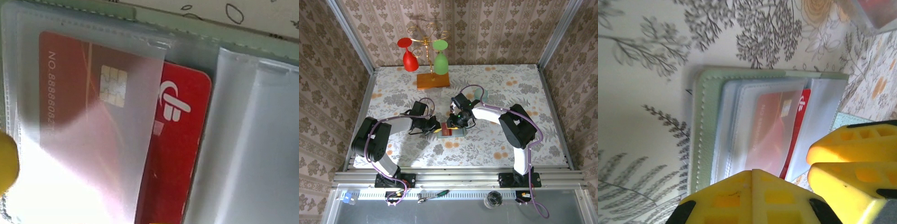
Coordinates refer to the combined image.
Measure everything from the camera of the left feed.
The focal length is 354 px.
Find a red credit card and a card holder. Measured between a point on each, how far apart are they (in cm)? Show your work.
Red credit card: pixel (170, 161), depth ~ 10.3 cm
Card holder: pixel (94, 8), depth ~ 10.5 cm
Difference across the image ~ 5.0 cm
Depth difference = 10.5 - 10.3 = 0.2 cm
Straight-line distance = sqrt(difference across the image**2 + depth difference**2) = sqrt(5.0**2 + 0.2**2) = 5.0 cm
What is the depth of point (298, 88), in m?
0.078
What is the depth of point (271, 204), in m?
0.090
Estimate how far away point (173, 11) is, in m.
0.092
